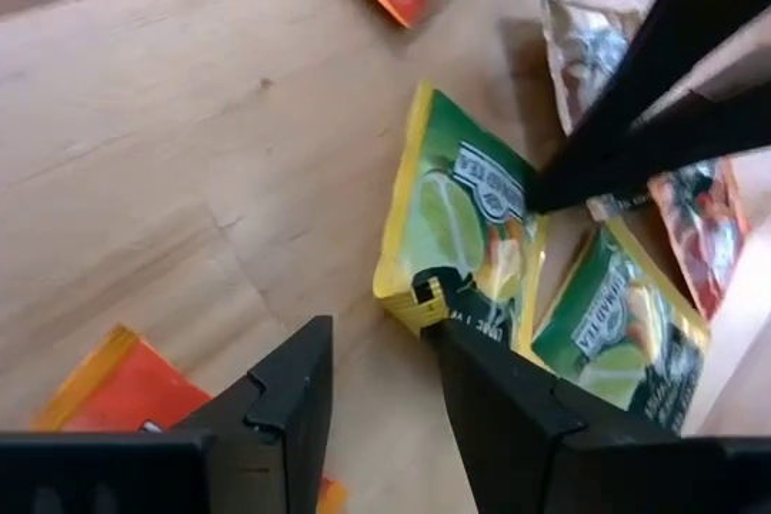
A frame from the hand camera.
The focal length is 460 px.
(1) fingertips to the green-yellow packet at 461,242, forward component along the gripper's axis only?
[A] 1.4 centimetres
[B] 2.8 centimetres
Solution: B
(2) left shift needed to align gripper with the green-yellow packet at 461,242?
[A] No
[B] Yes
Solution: A
